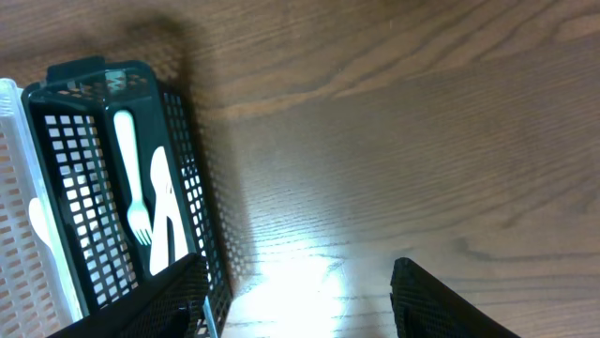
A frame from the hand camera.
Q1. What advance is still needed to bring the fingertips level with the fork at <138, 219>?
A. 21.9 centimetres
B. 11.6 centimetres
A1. A

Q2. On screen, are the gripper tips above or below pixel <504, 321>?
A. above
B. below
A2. A

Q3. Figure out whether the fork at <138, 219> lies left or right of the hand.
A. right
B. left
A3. B

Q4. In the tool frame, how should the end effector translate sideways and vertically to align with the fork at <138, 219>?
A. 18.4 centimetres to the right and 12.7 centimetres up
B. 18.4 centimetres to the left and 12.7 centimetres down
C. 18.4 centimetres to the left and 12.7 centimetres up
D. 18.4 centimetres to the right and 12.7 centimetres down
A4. B

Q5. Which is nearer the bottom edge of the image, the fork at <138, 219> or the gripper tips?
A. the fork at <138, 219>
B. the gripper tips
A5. B

